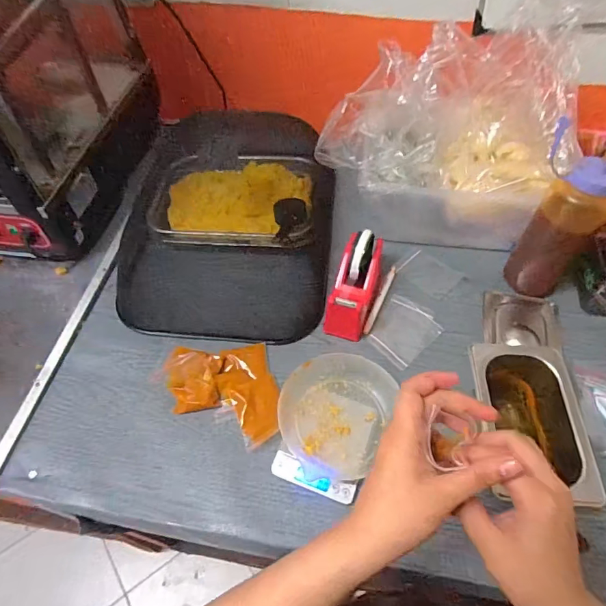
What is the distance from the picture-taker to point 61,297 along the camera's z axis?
69.4 cm

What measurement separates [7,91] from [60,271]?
275mm

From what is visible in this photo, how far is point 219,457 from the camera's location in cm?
54.7

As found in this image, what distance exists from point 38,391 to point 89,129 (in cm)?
45.5

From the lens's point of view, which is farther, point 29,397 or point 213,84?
point 213,84

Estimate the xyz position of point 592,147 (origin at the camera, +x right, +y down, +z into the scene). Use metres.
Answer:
(0.552, -0.297, 0.810)

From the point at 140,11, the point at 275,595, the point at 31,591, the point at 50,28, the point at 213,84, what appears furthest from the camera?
the point at 31,591

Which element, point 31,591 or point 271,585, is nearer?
point 271,585

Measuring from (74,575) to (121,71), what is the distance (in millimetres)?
1363

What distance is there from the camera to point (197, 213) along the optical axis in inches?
29.32

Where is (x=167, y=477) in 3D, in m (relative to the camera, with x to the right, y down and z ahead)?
(-0.173, 0.222, 0.541)

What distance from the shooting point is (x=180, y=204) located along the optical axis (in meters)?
0.761

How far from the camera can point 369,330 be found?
25.58 inches

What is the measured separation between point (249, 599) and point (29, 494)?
1.246 feet

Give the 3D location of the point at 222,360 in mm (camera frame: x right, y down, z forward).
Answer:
(-116, 84, 615)

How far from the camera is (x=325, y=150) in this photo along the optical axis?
0.661 m

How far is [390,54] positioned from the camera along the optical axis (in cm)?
67.3

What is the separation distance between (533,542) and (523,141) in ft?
2.027

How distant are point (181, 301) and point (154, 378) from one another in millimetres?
137

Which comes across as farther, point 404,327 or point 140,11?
point 140,11

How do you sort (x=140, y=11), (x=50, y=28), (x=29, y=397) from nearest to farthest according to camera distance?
1. (x=29, y=397)
2. (x=50, y=28)
3. (x=140, y=11)

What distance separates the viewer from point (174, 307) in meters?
0.684

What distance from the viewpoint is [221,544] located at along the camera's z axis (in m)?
0.496
